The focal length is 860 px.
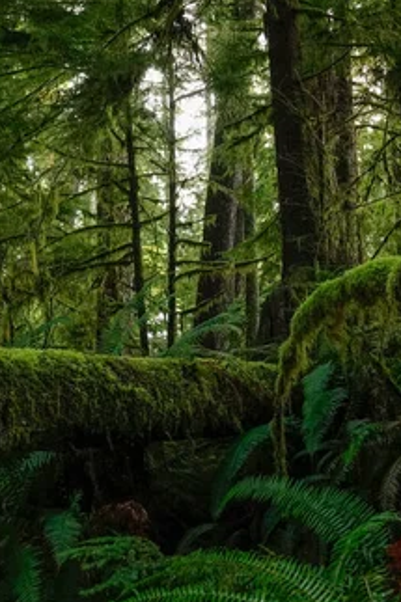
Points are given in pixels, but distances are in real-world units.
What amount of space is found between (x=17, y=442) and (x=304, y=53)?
5.47 meters

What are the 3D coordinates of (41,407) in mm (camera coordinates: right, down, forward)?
(-690, 462, 3716)

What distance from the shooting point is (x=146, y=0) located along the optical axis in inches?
378

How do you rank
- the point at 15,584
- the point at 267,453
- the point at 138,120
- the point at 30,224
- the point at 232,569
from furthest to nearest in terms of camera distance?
the point at 138,120, the point at 30,224, the point at 267,453, the point at 15,584, the point at 232,569

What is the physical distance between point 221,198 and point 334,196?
5.58 m

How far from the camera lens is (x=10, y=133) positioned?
8910 mm

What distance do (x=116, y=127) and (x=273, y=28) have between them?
11.0 feet

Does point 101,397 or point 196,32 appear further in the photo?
point 196,32

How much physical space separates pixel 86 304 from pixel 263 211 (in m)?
3.34

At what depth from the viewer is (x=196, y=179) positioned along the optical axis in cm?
1006

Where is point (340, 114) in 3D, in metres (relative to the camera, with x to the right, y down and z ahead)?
(1.51, -2.02, 9.31)

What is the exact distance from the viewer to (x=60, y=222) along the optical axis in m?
10.8

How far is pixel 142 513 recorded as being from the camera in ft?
13.5

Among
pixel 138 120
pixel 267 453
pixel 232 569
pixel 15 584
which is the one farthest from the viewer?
pixel 138 120

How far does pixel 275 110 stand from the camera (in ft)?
22.9

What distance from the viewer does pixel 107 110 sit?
25.7ft

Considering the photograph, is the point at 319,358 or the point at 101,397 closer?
the point at 101,397

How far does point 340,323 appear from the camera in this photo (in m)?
4.07

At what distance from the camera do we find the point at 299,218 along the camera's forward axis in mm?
6900

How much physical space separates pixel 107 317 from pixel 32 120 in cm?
232

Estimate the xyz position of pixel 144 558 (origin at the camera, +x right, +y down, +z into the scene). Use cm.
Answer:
(-24, 109, 366)

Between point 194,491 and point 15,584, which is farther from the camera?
point 194,491

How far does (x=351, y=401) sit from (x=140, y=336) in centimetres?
377
